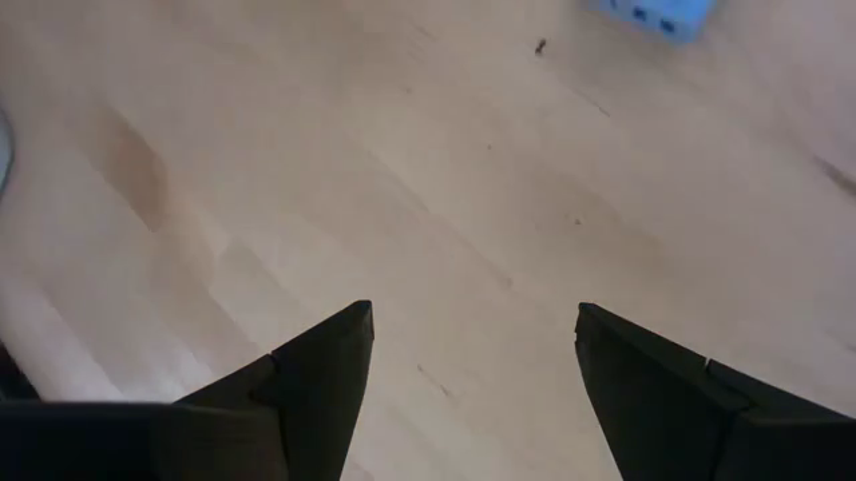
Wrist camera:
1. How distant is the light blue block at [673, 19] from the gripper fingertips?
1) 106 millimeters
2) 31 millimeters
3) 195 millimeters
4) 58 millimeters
1
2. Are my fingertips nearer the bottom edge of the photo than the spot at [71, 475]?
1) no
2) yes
1
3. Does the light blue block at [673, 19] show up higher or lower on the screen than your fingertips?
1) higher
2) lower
1
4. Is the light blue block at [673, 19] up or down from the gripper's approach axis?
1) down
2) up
2
